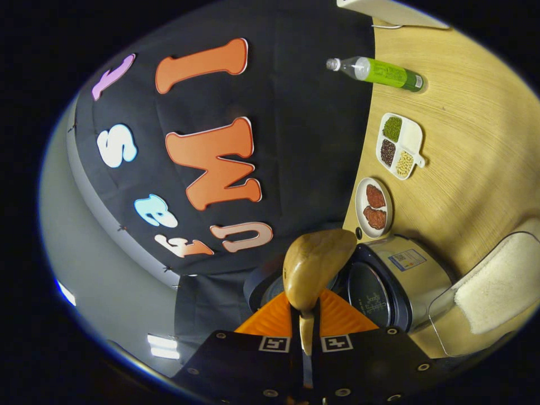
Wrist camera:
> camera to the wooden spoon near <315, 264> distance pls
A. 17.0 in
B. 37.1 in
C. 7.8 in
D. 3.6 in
D
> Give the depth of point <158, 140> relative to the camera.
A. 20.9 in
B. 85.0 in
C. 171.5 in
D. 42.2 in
A
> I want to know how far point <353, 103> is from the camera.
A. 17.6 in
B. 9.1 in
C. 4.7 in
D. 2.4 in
A
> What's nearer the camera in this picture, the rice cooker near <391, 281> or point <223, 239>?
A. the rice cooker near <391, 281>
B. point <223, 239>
A
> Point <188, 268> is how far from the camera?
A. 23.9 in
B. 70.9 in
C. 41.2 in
C
